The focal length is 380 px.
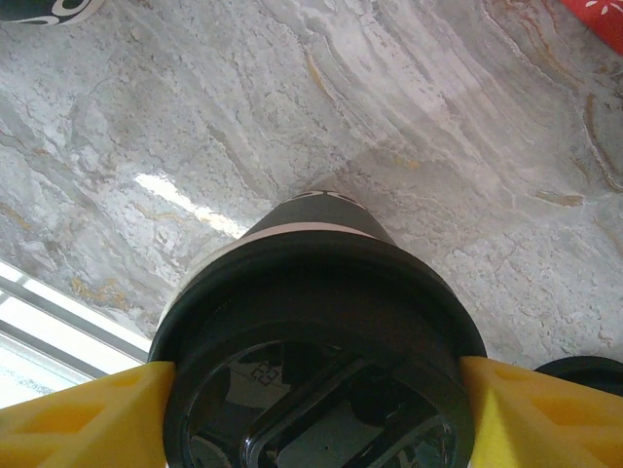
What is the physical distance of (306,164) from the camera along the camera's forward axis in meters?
0.194

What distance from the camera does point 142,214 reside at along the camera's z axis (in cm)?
20.8

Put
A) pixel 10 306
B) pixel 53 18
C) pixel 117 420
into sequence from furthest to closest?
pixel 10 306, pixel 53 18, pixel 117 420

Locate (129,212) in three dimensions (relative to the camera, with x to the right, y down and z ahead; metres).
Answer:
(-0.100, -0.012, 0.208)

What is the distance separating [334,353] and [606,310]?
210 millimetres

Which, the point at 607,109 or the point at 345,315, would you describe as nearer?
the point at 345,315

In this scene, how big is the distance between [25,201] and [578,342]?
0.324 metres

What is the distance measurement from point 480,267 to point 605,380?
0.092 meters

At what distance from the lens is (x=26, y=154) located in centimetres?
20.1

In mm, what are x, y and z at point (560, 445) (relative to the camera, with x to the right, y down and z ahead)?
(37, 31, 56)

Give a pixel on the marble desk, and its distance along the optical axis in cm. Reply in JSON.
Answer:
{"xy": [389, 117], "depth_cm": 18.5}

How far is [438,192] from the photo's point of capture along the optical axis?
7.69 inches

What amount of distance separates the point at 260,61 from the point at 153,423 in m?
0.159

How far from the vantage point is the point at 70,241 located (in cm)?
21.5

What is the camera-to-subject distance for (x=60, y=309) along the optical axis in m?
0.231

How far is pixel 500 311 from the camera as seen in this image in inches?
8.42

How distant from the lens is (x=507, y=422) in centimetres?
6.8

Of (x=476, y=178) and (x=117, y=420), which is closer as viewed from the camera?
(x=117, y=420)
